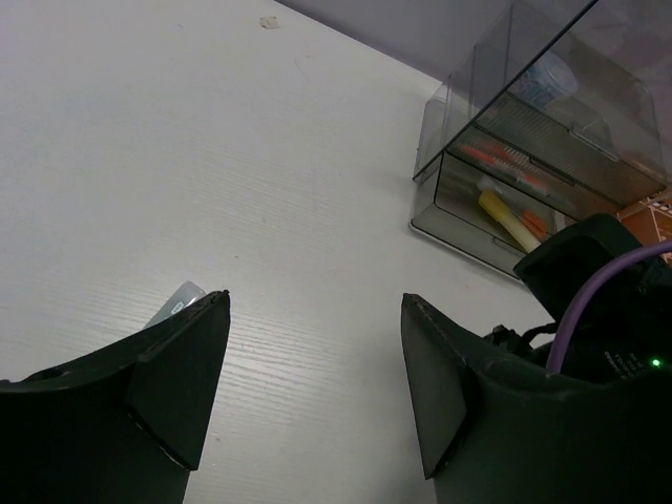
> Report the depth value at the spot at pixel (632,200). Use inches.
I'd say 19.6 in.
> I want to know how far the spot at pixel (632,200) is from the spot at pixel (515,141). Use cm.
About 17.7 cm.
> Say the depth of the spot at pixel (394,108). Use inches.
I'd estimate 22.9 in.
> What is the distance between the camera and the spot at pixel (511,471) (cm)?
Roughly 6.3 cm from the viewpoint.
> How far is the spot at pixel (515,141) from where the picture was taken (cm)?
Depth: 46.1 cm.
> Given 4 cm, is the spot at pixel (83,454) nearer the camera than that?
No.
